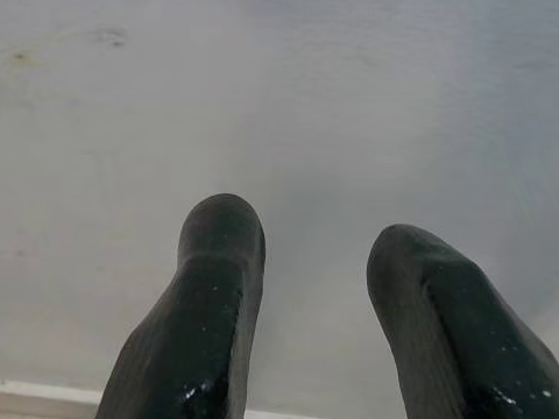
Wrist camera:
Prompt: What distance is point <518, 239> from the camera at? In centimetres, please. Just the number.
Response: 46.1

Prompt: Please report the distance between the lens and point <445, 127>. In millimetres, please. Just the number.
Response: 384

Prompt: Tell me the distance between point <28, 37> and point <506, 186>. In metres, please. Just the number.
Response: 0.414

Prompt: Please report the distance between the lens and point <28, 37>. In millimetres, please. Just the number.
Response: 365

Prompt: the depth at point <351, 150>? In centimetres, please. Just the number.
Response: 40.5

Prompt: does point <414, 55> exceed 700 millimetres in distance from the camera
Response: No.

